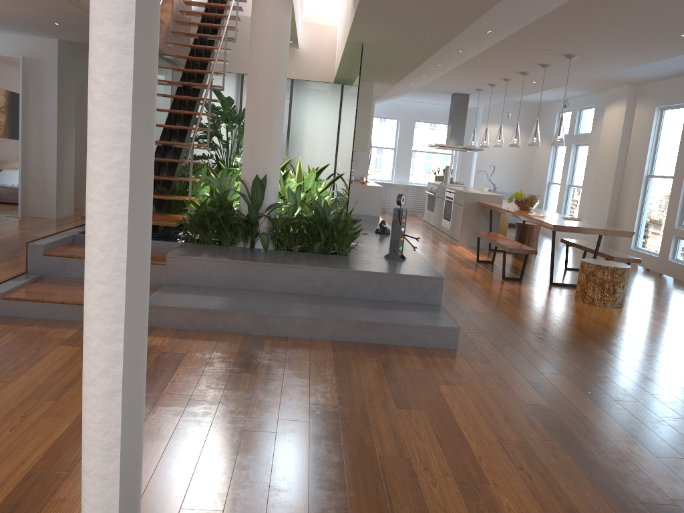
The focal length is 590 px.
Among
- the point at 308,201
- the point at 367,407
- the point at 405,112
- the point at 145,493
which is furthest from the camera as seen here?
the point at 405,112

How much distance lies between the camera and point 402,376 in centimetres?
340

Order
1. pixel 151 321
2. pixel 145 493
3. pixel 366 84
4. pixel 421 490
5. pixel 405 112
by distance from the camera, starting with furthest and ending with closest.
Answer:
pixel 405 112 > pixel 366 84 > pixel 151 321 > pixel 421 490 > pixel 145 493

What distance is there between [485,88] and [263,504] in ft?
29.8

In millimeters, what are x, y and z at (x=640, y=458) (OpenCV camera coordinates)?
(1341, 908, 2663)

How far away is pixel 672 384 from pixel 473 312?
1.68m

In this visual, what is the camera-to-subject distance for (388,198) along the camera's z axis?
1384 centimetres

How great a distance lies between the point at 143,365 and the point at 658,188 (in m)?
9.11

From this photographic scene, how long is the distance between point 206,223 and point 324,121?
4.63 metres

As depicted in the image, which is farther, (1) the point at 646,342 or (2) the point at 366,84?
(2) the point at 366,84

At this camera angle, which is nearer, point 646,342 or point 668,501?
point 668,501

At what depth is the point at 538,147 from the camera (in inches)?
516

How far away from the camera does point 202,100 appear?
647 centimetres

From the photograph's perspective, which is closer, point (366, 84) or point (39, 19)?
point (39, 19)

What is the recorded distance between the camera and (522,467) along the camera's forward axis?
8.15ft

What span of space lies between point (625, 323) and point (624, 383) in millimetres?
1701

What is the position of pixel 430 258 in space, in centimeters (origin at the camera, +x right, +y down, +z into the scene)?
(114, 3, 766)

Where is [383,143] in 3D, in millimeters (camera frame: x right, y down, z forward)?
(954, -2630, 13757)

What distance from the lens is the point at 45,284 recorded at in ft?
13.6

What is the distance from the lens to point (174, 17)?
772 centimetres

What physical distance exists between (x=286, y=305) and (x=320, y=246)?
0.95 m

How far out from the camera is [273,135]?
491 centimetres

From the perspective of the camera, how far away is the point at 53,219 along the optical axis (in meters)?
7.99
